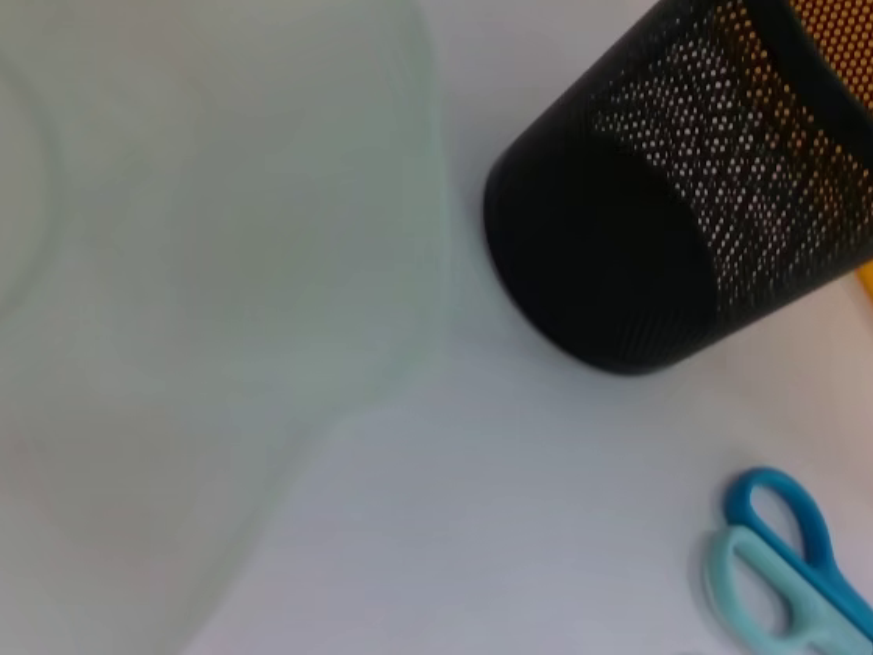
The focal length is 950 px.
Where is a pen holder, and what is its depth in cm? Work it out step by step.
Position in the image: (714, 187)
Endpoints: (625, 34), (854, 268)
Apparent span = sqrt((854 - 625)**2 + (268 - 34)**2) = 327 px
Physical span ~ 7.5 cm
Depth = focal length * physical span / apparent span = 950 * 7.5 / 327 = 21.8 cm
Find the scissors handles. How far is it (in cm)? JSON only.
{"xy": [777, 563], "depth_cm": 24.9}
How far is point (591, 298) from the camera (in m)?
0.24
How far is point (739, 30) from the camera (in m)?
0.19
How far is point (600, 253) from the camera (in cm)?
23.1
